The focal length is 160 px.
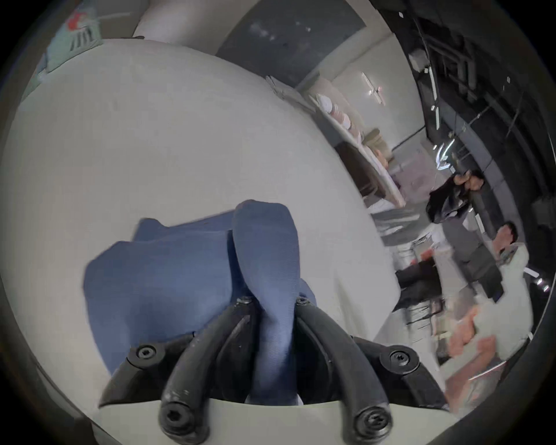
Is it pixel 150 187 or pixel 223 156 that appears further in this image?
pixel 223 156

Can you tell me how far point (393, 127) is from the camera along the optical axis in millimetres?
3362

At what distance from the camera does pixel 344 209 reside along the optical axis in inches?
19.41

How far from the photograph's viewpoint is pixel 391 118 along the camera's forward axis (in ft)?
10.001

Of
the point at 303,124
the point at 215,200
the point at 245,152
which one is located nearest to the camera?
the point at 215,200

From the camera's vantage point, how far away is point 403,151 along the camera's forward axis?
14.185ft

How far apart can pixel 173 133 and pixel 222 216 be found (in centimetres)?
17.2

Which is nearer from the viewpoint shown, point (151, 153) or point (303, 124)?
point (151, 153)

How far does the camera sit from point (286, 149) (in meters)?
0.427

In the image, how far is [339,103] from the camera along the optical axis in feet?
7.915

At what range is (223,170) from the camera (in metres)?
0.242

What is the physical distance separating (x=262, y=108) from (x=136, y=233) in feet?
1.855

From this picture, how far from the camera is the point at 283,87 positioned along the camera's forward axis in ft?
2.731

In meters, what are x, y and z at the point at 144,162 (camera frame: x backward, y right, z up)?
(-0.159, -0.176, 0.078)

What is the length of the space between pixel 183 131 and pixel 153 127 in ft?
0.177

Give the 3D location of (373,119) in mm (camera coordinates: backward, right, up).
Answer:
(-3090, 2331, 2517)

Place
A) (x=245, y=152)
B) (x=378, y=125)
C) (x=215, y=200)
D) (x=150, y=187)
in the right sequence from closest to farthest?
(x=150, y=187)
(x=215, y=200)
(x=245, y=152)
(x=378, y=125)

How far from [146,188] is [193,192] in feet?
0.205

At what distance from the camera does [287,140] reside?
0.461 metres

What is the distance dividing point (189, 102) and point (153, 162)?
0.211m

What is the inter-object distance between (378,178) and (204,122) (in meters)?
1.814

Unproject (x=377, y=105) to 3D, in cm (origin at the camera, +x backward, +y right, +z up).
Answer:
(-270.2, 227.5, 267.6)
